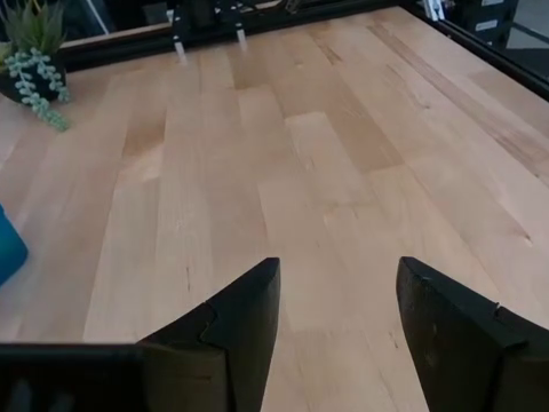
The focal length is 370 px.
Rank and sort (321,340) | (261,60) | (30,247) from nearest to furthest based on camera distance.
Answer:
1. (321,340)
2. (30,247)
3. (261,60)

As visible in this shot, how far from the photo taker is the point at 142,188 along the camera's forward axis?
0.378 m

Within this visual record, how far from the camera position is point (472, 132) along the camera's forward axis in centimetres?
35.4

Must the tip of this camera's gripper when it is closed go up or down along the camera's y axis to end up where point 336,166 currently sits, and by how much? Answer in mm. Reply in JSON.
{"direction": "up", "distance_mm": 58}

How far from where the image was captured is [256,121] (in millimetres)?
434

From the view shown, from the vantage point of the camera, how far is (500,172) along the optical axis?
0.307 meters

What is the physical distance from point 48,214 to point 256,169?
20.3 centimetres

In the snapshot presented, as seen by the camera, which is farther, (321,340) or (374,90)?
(374,90)

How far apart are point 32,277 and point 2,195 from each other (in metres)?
0.148

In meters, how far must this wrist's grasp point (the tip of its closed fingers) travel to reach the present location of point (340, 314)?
0.143

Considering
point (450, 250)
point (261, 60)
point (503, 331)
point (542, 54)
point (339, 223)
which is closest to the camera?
point (503, 331)

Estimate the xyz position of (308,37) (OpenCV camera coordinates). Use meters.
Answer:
(0.056, -0.277, 0.606)

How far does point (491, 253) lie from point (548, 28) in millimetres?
3001

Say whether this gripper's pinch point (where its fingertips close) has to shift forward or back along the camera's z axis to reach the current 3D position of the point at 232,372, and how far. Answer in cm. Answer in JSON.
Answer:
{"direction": "back", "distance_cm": 4.7}

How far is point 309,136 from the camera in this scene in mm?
394

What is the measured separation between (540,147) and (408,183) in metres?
0.133

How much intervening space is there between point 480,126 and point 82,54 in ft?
2.063

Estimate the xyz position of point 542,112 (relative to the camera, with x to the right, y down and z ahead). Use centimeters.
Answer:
(27.7, -9.7, 35.8)

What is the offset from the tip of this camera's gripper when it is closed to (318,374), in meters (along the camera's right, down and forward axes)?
(0.006, 0.079, 0.106)

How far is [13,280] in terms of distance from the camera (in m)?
0.315

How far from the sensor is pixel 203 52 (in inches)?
24.67

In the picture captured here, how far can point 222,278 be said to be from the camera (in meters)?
0.279

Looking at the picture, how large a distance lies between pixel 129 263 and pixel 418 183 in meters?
0.250

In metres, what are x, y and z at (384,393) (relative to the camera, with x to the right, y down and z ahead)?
(0.061, 0.104, 0.200)

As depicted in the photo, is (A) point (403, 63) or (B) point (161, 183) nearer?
(B) point (161, 183)

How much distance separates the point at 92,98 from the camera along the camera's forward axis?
1.816ft

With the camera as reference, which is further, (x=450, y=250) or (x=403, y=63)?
(x=403, y=63)
